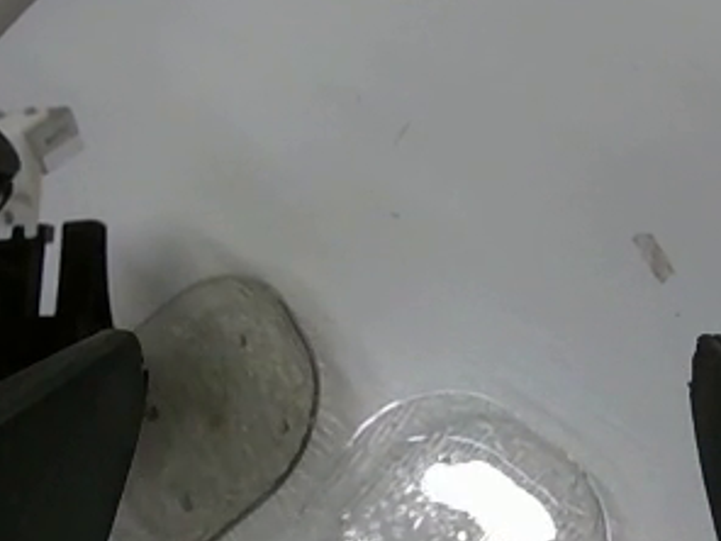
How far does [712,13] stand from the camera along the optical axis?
532 mm

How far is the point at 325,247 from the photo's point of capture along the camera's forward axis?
559mm

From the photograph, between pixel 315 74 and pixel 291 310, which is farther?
pixel 315 74

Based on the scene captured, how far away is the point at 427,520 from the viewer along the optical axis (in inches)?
18.17

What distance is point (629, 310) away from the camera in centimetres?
46.9

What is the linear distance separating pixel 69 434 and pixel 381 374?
1.261 ft

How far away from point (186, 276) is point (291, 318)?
0.268 feet

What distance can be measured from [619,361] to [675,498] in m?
0.071

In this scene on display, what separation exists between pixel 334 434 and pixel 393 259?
10.3 centimetres

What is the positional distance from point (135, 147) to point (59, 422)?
21.81 inches

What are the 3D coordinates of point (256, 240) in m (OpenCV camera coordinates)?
(-0.061, -0.019, 0.580)

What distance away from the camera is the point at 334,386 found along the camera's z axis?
0.514 m

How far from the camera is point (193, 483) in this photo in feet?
1.704

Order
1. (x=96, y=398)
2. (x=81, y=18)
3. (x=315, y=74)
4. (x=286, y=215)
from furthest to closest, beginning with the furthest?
(x=81, y=18), (x=315, y=74), (x=286, y=215), (x=96, y=398)

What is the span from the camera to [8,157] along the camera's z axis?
38.8 centimetres

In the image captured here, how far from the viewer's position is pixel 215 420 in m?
0.532

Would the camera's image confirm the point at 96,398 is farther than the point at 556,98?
No

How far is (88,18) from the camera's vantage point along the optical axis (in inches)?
29.22

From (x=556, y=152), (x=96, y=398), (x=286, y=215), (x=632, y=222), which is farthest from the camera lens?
(x=286, y=215)

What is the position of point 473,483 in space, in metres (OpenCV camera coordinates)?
(0.055, 0.102, 0.461)

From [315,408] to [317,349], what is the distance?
3.4 centimetres

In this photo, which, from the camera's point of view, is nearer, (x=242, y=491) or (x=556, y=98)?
(x=242, y=491)

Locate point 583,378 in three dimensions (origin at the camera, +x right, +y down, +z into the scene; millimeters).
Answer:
(109, 53, 463)
